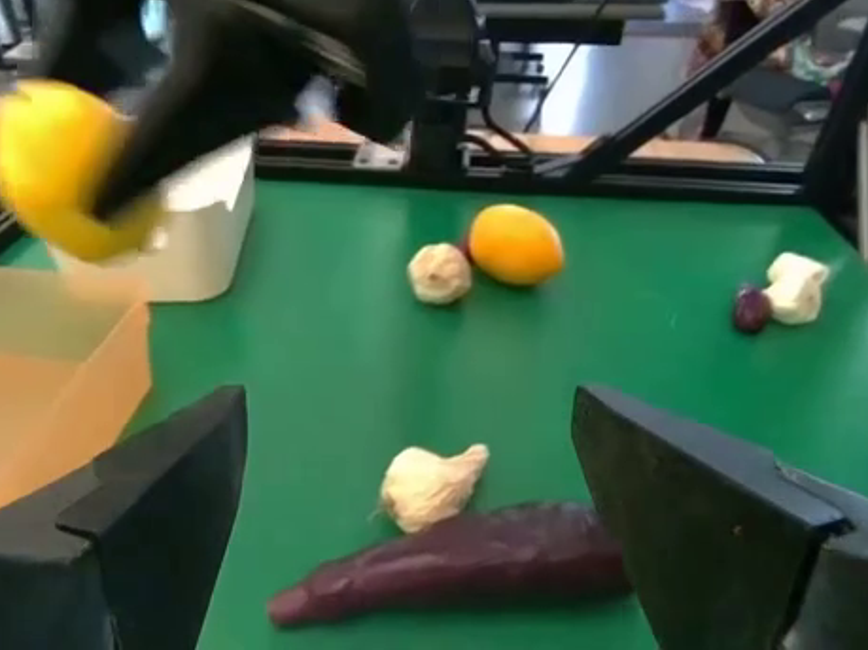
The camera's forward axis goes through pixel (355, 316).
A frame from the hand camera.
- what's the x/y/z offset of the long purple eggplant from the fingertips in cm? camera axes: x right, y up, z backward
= (5.9, -7.8, -14.0)
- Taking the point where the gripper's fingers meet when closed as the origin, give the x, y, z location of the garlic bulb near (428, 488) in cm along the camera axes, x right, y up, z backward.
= (2.4, -6.0, -17.2)
